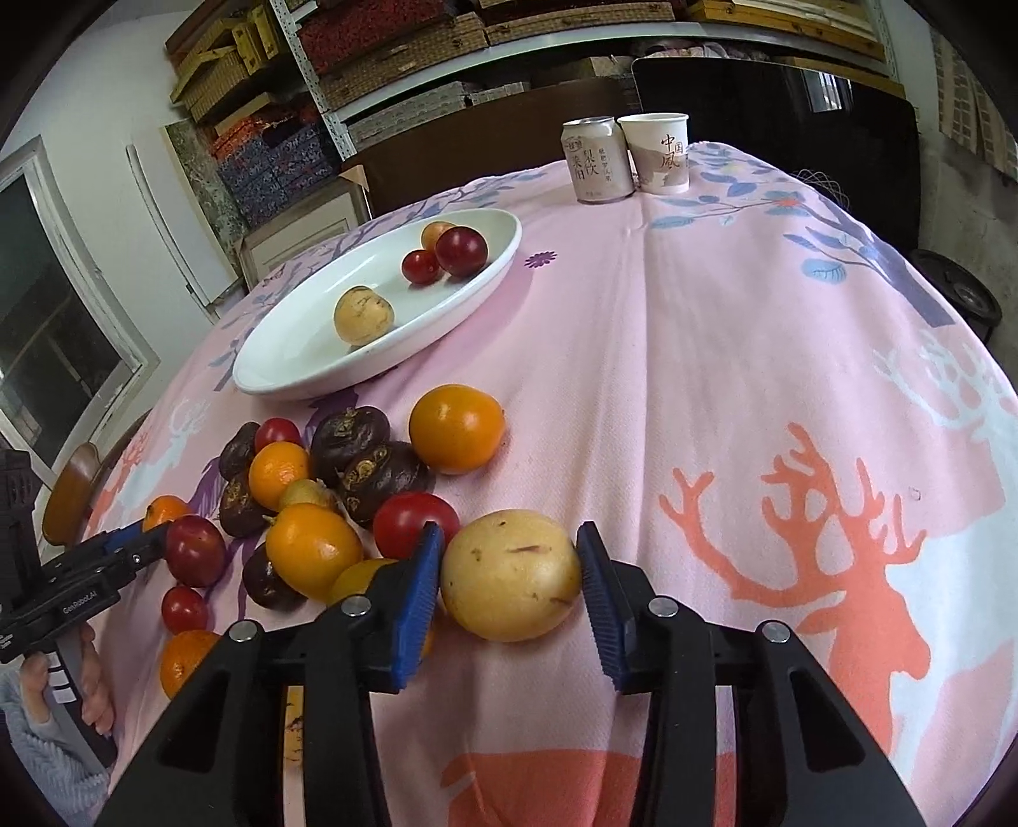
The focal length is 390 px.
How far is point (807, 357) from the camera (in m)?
0.139
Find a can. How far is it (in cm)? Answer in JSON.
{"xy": [592, 142], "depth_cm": 29.3}
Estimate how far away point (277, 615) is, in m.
0.144
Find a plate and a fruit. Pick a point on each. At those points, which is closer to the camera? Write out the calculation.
Plate: at (294, 354), depth ≈ 29.8 cm
Fruit: at (457, 426), depth ≈ 14.9 cm
Depths: 14.9 < 29.8
Closer: fruit
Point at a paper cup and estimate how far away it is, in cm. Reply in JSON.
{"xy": [655, 136], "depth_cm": 27.0}
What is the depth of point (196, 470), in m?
0.251
